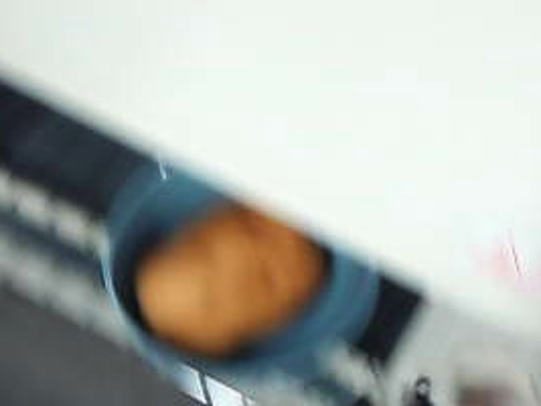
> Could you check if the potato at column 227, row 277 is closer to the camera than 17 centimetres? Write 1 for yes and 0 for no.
0
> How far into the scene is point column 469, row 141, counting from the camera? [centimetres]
36.3 centimetres or so.
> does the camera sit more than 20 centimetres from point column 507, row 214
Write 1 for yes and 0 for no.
1
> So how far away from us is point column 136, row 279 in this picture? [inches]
The depth is 16.1 inches.
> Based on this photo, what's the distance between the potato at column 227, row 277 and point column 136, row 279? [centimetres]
The distance is about 4.1 centimetres.
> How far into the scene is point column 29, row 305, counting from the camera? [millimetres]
Roughly 537 millimetres.
